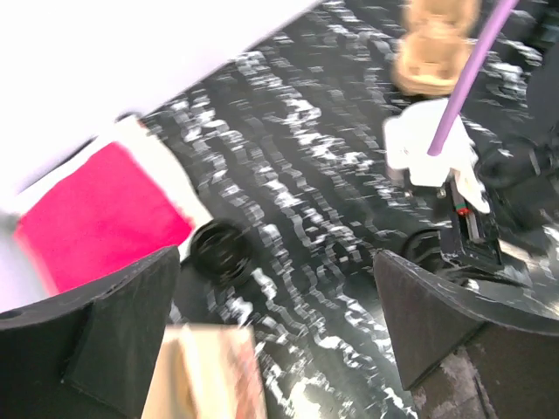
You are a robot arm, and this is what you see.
Operator: Who's farther from the camera here, the surface at column 347, row 372 or the surface at column 389, row 29? Answer in a sentence.
Robot: The surface at column 389, row 29 is more distant.
Operator: How far does the surface at column 258, row 166 lie from the point of view of this shot, in centimeters? Answer in a sentence.
Robot: It's roughly 59.1 cm from the lens.
Operator: The surface at column 17, row 216 from the surface at column 193, row 97, distance, in centimeters? Tell me briefly.
Robot: approx 40.1 cm
Operator: I need to know which of the surface at column 193, row 97 and the surface at column 161, row 39 is farther from the camera. Tell me briefly.
Robot: Farther: the surface at column 193, row 97
Operator: Roughly how far is the surface at column 161, row 39 from the surface at column 258, row 166 in the actual scene, in centimeters? Tell me briefly.
Robot: Straight line: 26.1 cm.
Operator: At what distance from the camera does the surface at column 141, row 92 appear, in centimeters? Tell me briefly.
Robot: About 61.2 cm from the camera.
